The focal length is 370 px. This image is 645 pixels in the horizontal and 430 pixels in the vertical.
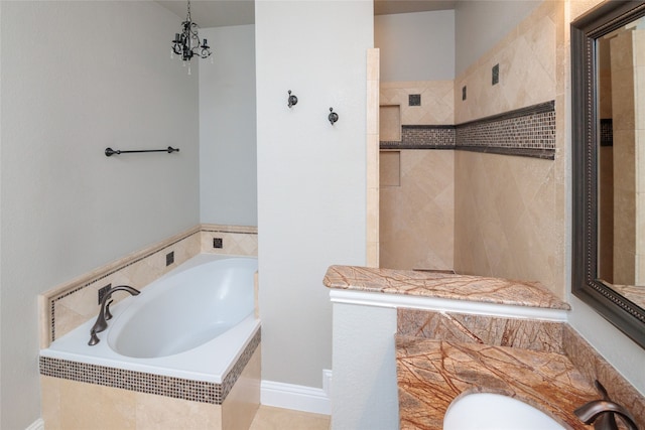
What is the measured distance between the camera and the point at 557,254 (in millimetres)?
1246

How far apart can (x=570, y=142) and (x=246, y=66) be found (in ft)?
9.06

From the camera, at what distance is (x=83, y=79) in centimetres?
212

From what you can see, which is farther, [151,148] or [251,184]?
[251,184]

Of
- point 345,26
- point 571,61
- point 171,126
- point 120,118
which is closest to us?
point 571,61

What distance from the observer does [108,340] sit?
2.01 m

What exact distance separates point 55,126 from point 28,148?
22 centimetres

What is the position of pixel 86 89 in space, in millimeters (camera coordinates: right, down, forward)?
(-1377, -734, 2139)

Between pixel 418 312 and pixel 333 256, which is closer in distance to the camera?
pixel 418 312

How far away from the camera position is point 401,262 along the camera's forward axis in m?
3.21

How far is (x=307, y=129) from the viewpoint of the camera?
2135 millimetres

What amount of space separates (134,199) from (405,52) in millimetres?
2416

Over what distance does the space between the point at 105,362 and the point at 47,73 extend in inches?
58.7

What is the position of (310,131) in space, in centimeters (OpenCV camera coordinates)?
(-7, -49, 213)

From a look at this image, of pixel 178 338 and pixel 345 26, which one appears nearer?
pixel 345 26

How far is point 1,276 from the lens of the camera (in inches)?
64.9

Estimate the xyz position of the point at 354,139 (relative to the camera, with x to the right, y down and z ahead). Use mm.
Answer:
(182, -432, 2100)

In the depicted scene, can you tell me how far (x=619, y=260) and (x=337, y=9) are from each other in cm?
182

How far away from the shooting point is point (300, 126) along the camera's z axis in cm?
214

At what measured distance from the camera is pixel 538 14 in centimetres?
141

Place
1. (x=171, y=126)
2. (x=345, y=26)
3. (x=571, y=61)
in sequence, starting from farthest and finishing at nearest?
(x=171, y=126) → (x=345, y=26) → (x=571, y=61)

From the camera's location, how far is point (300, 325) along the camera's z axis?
88.4 inches

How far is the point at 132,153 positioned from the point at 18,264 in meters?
1.08
